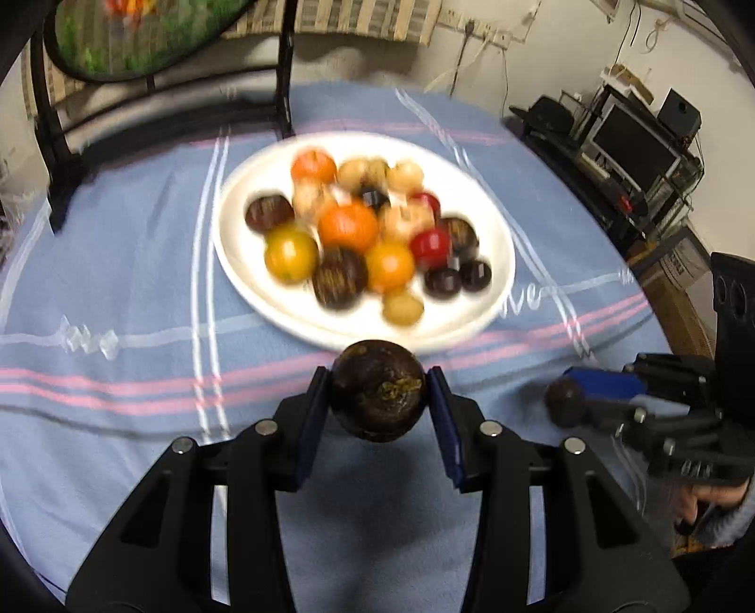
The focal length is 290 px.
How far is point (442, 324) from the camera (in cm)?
20.5
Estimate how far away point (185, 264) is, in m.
0.199
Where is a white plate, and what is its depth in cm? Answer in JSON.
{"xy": [260, 171], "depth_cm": 23.8}
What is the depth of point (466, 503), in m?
0.147
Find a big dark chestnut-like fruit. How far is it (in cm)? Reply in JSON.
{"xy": [378, 390], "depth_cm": 10.7}
